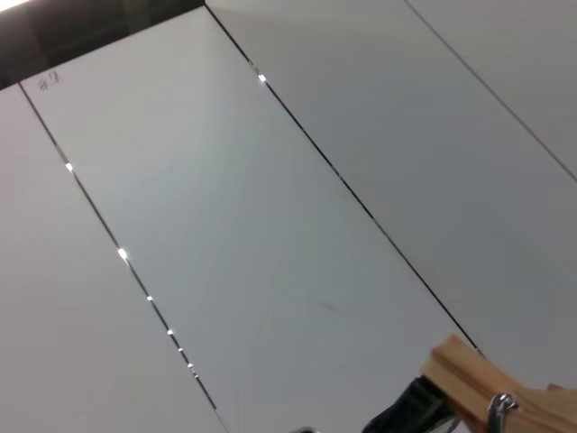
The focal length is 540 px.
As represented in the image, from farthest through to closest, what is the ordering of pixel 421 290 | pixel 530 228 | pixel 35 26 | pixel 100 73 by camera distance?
pixel 35 26, pixel 100 73, pixel 421 290, pixel 530 228

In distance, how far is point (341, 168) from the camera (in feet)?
3.318

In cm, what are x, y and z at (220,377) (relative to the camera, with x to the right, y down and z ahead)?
(-11.5, 24.9, 85.0)

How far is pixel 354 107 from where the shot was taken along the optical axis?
3.163ft

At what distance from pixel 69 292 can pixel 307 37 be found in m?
0.603

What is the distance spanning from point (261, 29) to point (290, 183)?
0.320 m

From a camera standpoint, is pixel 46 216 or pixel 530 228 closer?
pixel 530 228

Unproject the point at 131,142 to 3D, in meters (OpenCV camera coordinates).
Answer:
(-0.302, -0.138, 1.015)

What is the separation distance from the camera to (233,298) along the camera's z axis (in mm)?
905

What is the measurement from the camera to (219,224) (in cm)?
95.9

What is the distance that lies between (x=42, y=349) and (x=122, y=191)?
0.290 m

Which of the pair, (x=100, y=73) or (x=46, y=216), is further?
(x=100, y=73)

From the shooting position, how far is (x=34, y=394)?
32.21 inches

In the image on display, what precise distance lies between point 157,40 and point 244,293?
0.568 metres

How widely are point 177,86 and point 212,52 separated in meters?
0.108

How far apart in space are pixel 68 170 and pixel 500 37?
76.1 centimetres

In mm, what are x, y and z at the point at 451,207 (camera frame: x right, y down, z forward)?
(254, -15, 887)

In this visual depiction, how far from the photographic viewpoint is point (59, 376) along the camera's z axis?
0.832m

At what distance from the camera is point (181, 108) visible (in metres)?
1.055

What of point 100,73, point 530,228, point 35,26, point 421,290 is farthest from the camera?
point 35,26

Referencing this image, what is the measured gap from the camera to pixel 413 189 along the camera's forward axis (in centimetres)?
88.9

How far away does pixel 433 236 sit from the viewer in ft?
2.901

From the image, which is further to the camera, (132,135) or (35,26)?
(35,26)
